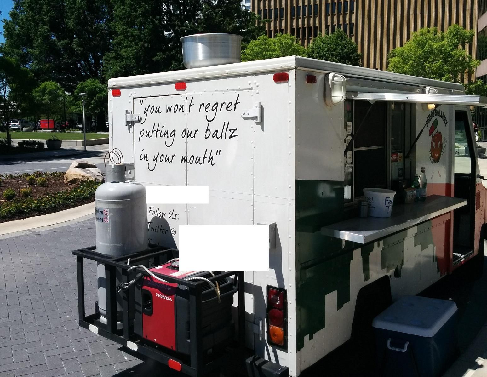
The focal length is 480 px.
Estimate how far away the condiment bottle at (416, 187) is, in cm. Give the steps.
Edges: (415, 175), (416, 199)
Physical size ≈ 25.5 cm
Apparent size = sqrt((416 - 415)^2 + (199 - 175)^2) = 24 px
Distance = focal length * physical size / apparent size = 480 * 25.5 / 24 = 510.0 cm
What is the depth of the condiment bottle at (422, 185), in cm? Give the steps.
Edges: (423, 166), (420, 199)
Physical size ≈ 36.4 cm
Apparent size = sqrt((423 - 420)^2 + (199 - 166)^2) = 33 px
Distance = focal length * physical size / apparent size = 480 * 36.4 / 33 = 529.5 cm
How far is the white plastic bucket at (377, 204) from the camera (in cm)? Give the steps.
Edges: (363, 193), (395, 193)
Physical size ≈ 27.8 cm
Apparent size = 395 - 363 = 32 px
Distance = focal length * physical size / apparent size = 480 * 27.8 / 32 = 417.0 cm
